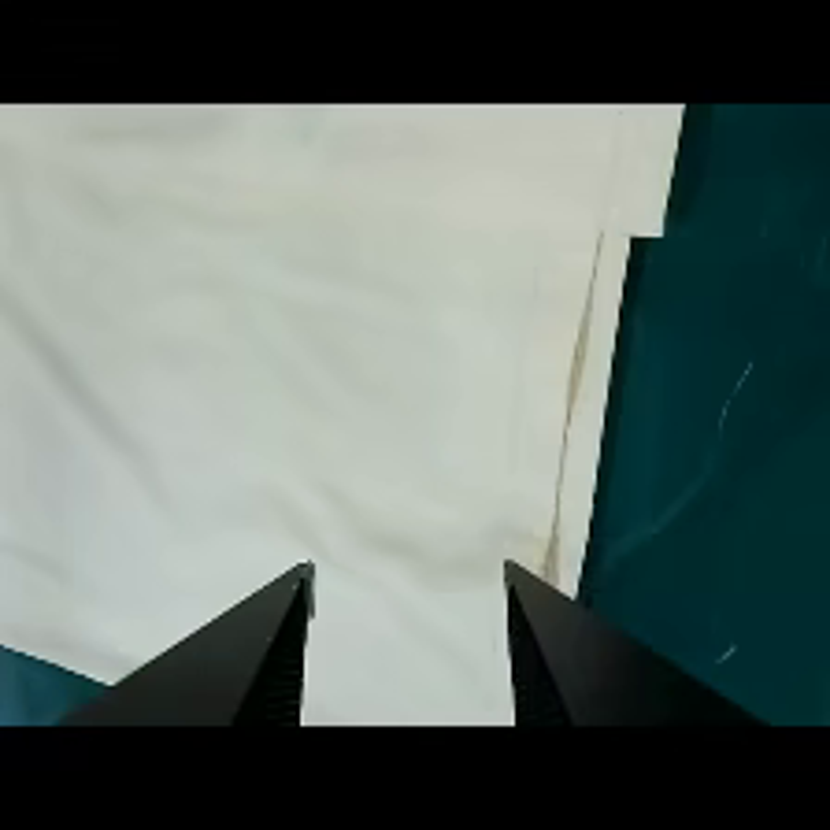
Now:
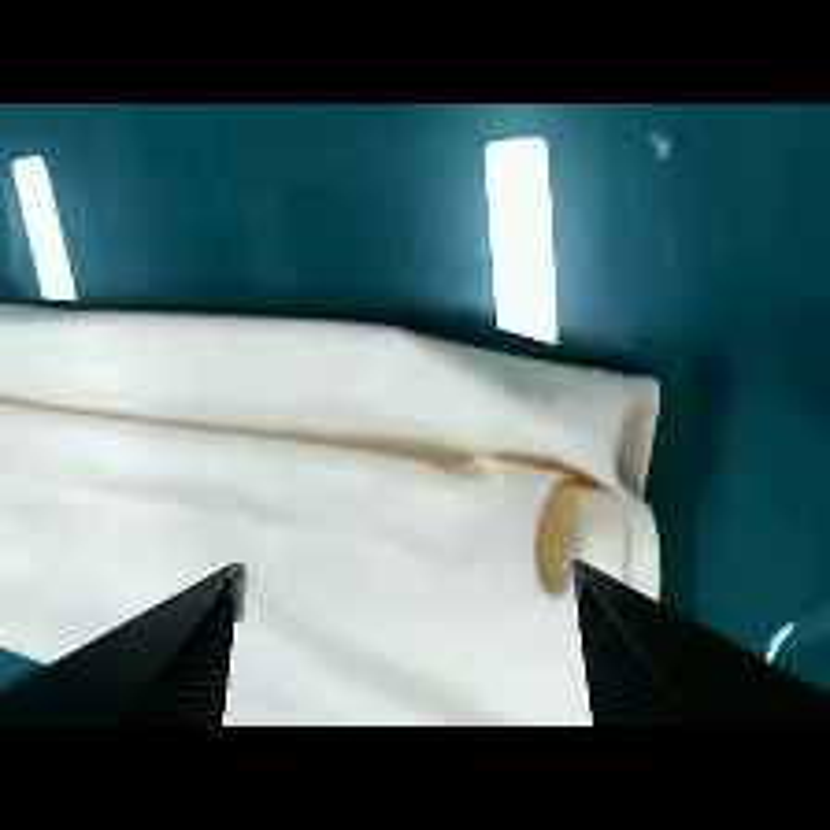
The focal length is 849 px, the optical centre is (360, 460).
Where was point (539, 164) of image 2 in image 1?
out of view
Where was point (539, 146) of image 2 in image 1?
out of view
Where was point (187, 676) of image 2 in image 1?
on the gripper
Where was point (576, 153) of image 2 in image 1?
out of view
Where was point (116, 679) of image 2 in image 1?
on the gripper
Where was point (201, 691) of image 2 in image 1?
on the gripper
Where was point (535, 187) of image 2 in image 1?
out of view
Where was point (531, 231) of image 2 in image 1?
out of view
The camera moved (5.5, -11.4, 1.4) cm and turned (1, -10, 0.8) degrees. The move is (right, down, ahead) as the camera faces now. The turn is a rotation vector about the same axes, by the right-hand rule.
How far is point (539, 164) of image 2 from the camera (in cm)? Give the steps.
Match in image 1: out of view, so can't triangulate
Depth ~ 23.7 cm
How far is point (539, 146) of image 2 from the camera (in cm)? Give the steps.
Match in image 1: out of view, so can't triangulate
Depth ~ 23.5 cm
